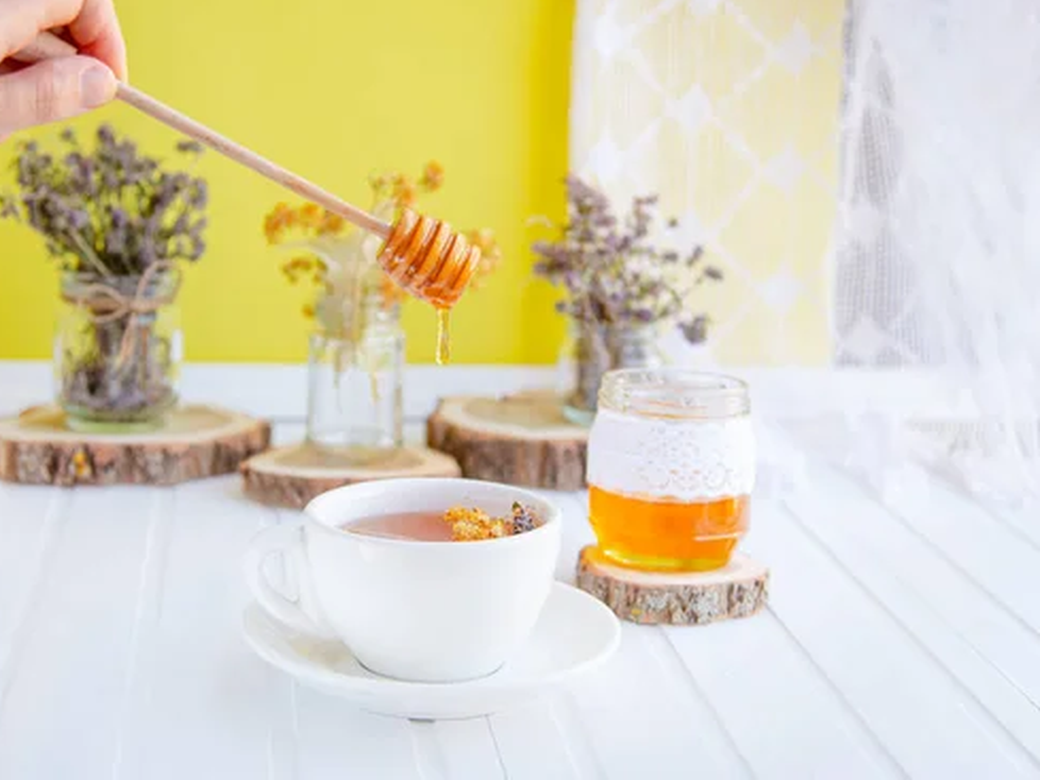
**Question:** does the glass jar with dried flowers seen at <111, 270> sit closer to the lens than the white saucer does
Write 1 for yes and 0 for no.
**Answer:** 0

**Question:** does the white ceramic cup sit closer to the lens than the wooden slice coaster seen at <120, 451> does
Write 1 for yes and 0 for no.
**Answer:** 1

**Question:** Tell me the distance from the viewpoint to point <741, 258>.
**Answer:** 1.36 metres

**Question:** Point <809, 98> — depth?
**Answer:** 1.33 metres

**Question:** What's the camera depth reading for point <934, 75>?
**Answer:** 1.25 metres

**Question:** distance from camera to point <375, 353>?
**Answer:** 1.28 metres

